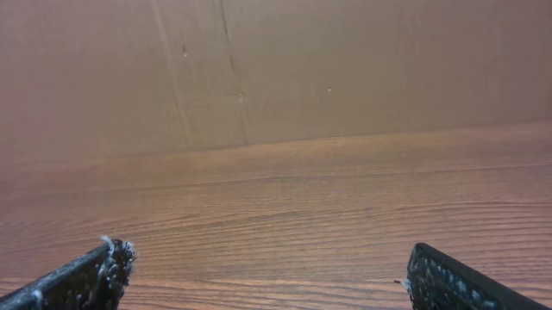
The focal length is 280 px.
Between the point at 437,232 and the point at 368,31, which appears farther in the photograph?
the point at 368,31

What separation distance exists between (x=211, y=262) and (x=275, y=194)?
0.506 feet

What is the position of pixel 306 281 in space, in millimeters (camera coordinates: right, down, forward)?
(36, 137, 299)

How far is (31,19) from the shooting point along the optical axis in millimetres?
600

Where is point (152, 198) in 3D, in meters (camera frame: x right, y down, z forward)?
(-0.220, 0.082, 0.508)

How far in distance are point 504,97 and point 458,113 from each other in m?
0.085

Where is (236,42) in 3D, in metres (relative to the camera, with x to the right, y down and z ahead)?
(-0.075, -0.227, 0.569)

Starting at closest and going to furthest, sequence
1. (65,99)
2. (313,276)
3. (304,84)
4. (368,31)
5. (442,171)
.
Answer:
(313,276) < (442,171) < (368,31) < (304,84) < (65,99)

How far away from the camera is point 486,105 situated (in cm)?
55.7

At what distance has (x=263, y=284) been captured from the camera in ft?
0.995

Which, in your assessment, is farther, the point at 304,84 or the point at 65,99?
the point at 65,99

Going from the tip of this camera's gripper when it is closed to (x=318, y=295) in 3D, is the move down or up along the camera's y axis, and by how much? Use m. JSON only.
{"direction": "down", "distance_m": 0.109}

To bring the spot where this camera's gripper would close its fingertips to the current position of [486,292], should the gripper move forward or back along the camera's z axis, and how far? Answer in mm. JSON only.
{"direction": "back", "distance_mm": 32}

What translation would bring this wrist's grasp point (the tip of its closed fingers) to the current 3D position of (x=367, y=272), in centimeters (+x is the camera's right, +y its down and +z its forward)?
(10.1, 9.2, 20.2)

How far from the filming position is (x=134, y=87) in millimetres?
638

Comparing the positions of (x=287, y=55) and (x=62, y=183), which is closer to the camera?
(x=287, y=55)

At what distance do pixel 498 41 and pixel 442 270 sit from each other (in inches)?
24.06

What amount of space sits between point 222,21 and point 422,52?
0.392m

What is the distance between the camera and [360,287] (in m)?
0.282

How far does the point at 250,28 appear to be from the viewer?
1.821 feet

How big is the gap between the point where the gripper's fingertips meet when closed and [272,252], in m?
0.263

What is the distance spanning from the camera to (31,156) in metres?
0.760

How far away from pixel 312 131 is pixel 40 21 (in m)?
0.638

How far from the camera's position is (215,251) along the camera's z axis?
36.1 cm

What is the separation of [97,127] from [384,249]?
27.61 inches

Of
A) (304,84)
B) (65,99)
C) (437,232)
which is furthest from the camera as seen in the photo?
(65,99)

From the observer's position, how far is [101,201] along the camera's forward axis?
527 millimetres
